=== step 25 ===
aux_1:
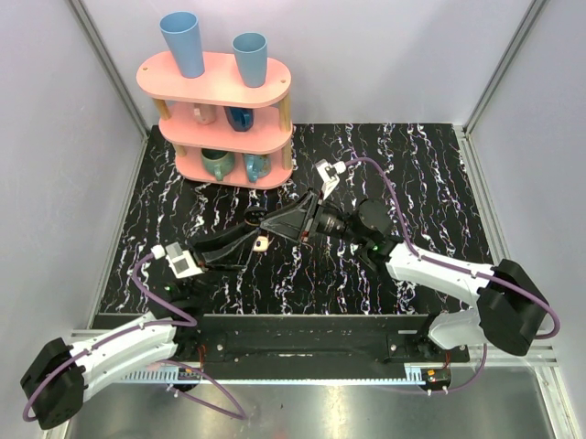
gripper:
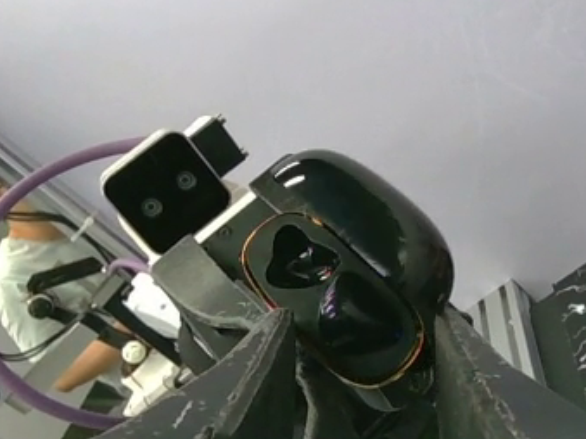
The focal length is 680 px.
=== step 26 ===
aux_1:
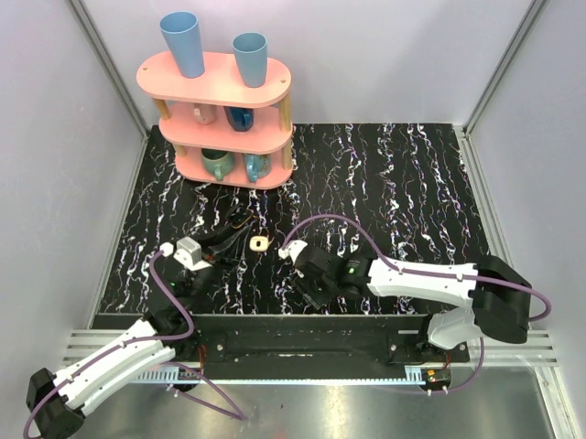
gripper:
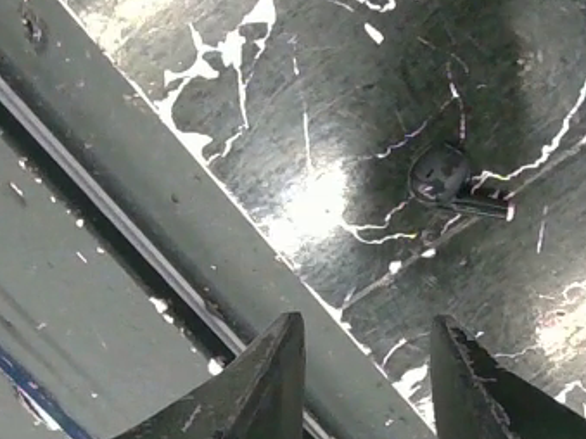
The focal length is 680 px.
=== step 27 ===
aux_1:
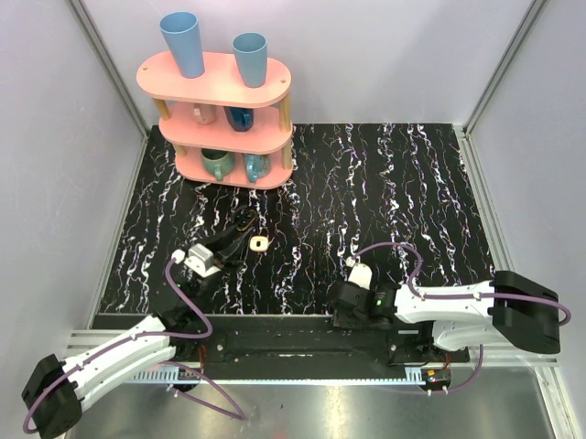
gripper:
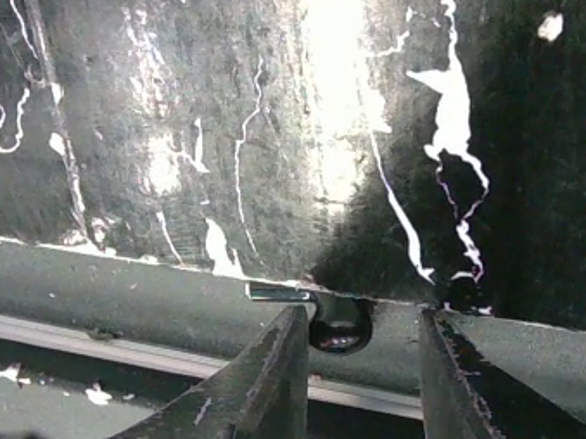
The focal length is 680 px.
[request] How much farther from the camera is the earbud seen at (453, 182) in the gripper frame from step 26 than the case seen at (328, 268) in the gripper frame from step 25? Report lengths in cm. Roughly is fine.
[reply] 4 centimetres
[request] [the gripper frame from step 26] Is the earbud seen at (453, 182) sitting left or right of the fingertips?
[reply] right
